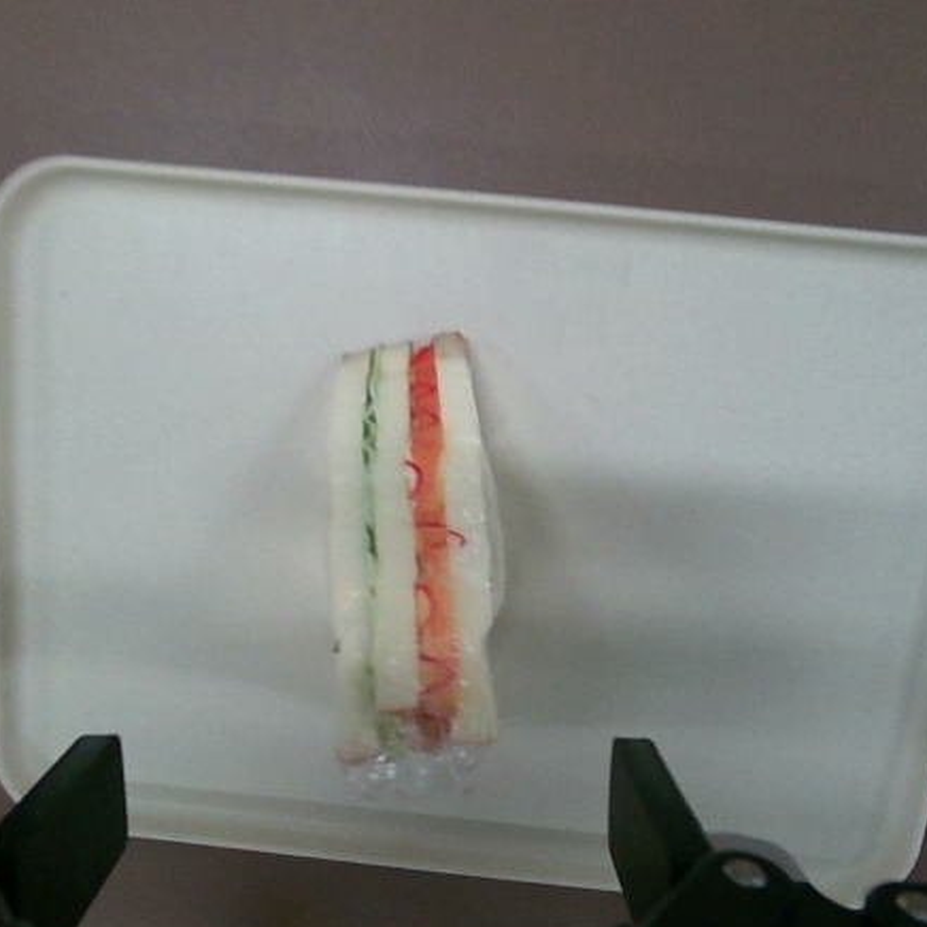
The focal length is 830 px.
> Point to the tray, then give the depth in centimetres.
(747, 498), 31.4 centimetres
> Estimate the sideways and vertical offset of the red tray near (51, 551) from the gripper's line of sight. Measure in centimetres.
Not in the image.
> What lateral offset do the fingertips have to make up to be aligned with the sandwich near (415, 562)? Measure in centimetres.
Right 0.7 centimetres.
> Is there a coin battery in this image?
No.
